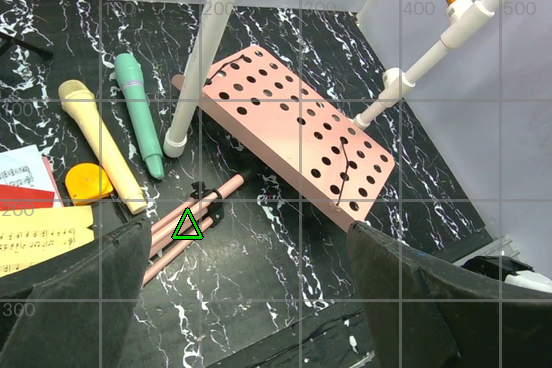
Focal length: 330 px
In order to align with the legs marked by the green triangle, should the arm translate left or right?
left
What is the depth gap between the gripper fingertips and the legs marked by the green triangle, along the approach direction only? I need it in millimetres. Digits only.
191
